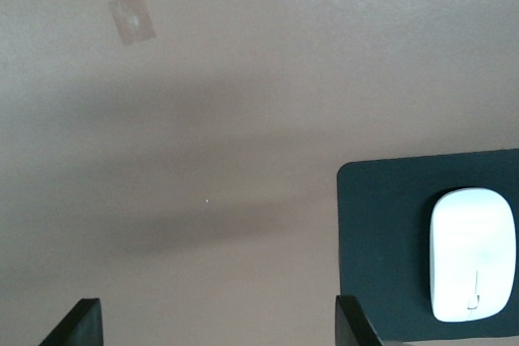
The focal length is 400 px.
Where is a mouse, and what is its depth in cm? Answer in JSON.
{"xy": [471, 255], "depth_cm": 28.1}
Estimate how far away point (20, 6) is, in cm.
25.9
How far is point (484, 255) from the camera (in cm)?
28.1
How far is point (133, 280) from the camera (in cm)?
31.8
